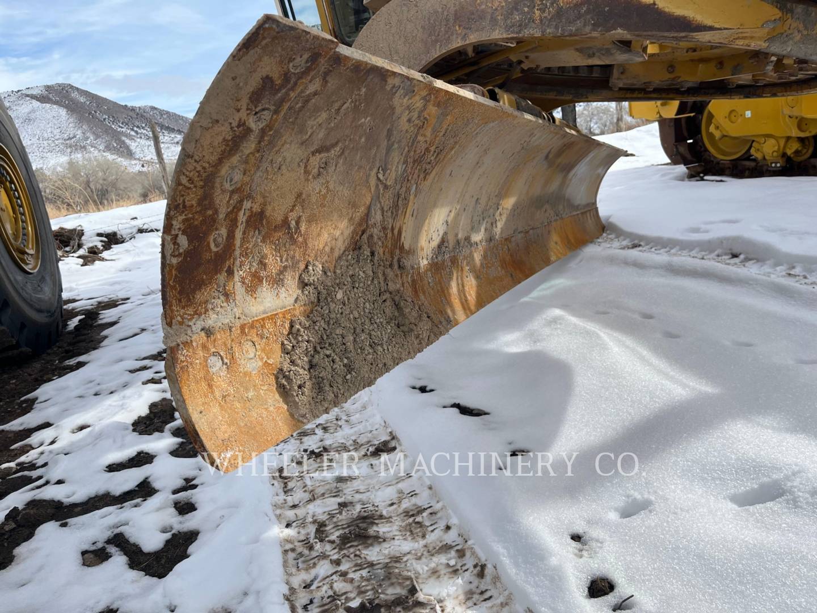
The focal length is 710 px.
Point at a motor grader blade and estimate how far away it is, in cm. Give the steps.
Pixel: (345, 228)
Endpoints: (168, 345), (525, 113)
Size in pixels = sqrt((525 - 168)**2 + (345 - 113)**2) = 426 px
Actual size ~ 150.0 cm
Depth = focal length * actual size / size in pixels = 710 * 150.0 / 426 = 250.0 cm
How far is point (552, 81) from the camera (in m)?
3.81
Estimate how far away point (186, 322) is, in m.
2.20
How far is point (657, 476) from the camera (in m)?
2.40
